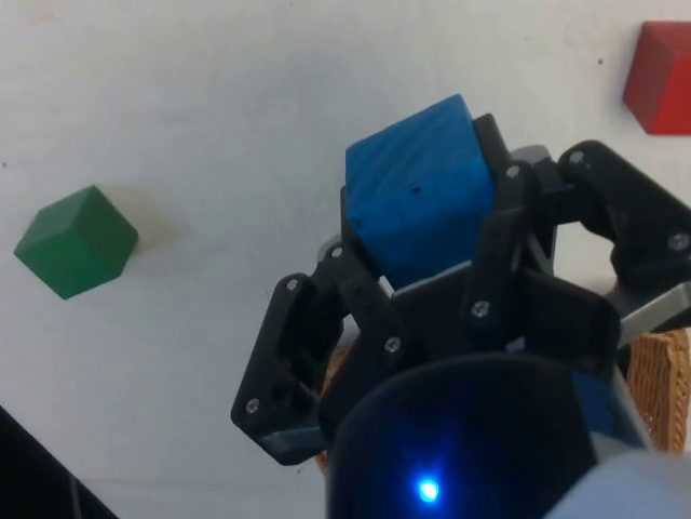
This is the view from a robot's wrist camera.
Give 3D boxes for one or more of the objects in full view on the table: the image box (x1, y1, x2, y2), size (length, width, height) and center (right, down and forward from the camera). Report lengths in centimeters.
1. green cube: [14, 186, 138, 300]; [5.1, 5.0, 5.1]; [-18.3, -1.4, 45.7] cm

